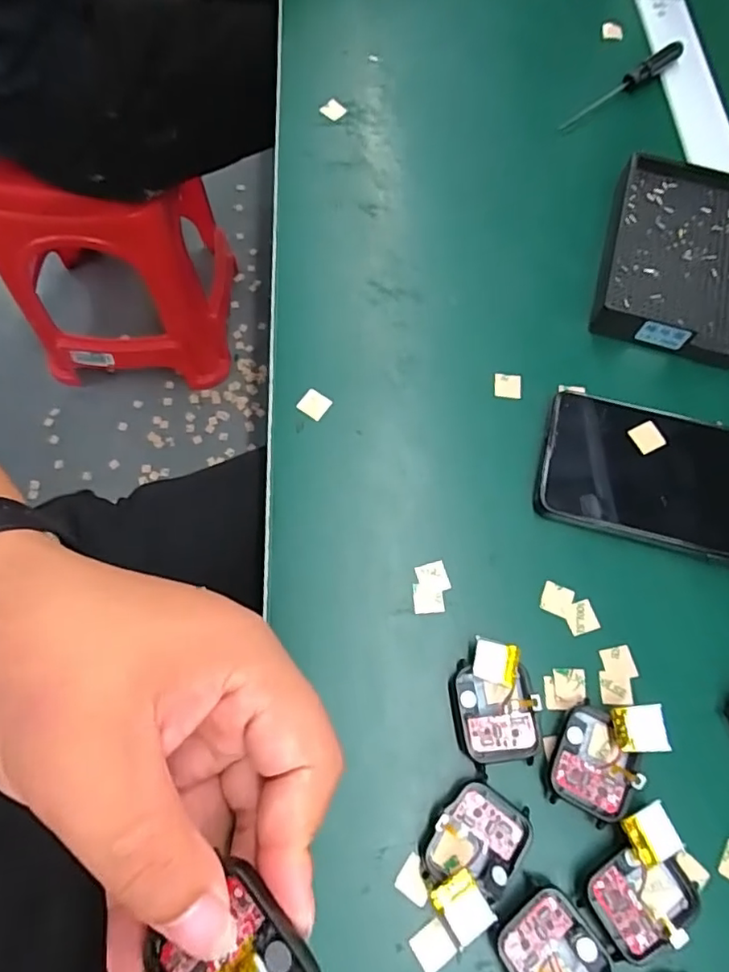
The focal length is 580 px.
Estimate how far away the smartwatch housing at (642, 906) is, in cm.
24.9
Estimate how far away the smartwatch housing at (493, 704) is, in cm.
27.5
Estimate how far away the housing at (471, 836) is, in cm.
25.4
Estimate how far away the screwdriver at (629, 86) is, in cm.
44.1
